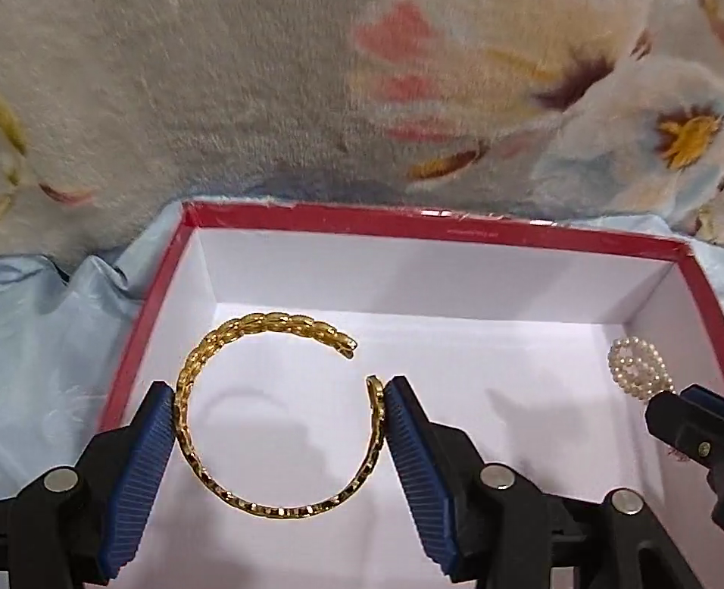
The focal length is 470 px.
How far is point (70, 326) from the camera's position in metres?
0.255

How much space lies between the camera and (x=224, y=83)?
23.1cm

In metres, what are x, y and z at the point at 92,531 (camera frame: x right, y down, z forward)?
(-0.043, 0.041, 0.061)

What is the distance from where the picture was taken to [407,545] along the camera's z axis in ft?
0.730

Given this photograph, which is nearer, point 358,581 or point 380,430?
point 380,430

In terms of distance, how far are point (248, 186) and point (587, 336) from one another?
26.5cm

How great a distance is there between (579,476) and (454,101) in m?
0.238

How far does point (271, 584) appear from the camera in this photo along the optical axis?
199mm

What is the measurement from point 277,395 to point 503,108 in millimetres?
219

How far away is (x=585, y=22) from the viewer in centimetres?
20.8

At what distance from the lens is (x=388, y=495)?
0.788ft

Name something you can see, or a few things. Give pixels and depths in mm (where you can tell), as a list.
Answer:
- red-rimmed white box (428, 218): 253 mm
- grey floral blanket (201, 2): 188 mm
- gold open cuff bangle (276, 419)

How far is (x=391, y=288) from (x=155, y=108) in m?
0.179

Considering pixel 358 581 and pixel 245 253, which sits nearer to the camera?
pixel 358 581

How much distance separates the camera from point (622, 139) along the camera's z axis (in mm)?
283

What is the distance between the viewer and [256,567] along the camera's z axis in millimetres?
205

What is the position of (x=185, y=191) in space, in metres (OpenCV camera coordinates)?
(-0.118, -0.069, 0.292)

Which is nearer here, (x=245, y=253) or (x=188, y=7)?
(x=188, y=7)
